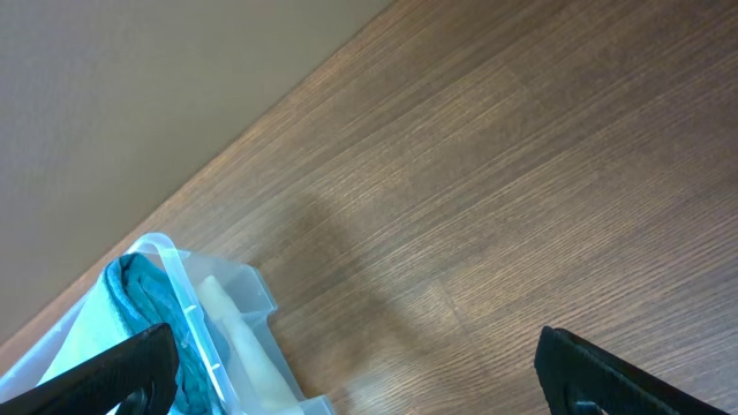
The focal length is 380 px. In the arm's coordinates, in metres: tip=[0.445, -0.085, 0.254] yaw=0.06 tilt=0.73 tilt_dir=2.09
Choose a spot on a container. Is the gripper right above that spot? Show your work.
Container: pixel (188, 266)
Where the gripper would land: (475, 303)
Error right in the picture ~ -0.219 m
Error up in the picture ~ 0.029 m
Picture right, in the arm's axes = (cos(yaw), sin(yaw)) = (cos(0.06), sin(0.06)) = (0.998, 0.060)
Picture up, in the arm's axes = (-sin(yaw), cos(yaw)) = (-0.060, 0.998)
Move = error right * picture right + error up * picture up = -0.219 * (0.998, 0.060) + 0.029 * (-0.060, 0.998) = (-0.220, 0.016) m
Goal = tip + move = (0.445, -0.085) + (-0.220, 0.016) = (0.225, -0.069) m
Length of the move = sqrt((-0.220)**2 + 0.016**2) = 0.221 m
Lined up (within 0.02 m)? 0.221 >= 0.02, so no
